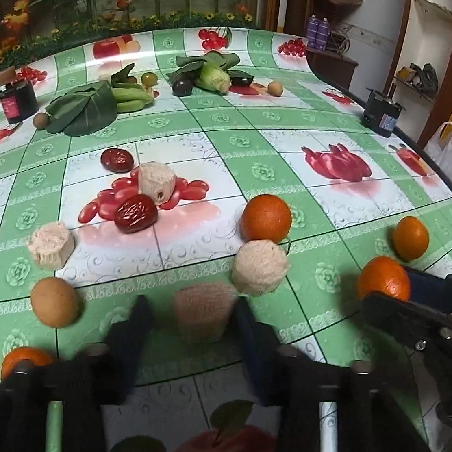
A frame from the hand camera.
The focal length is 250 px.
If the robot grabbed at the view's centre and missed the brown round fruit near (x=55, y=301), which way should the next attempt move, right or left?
Left.
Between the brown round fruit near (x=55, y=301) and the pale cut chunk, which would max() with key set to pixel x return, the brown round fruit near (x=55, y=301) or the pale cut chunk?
The pale cut chunk.
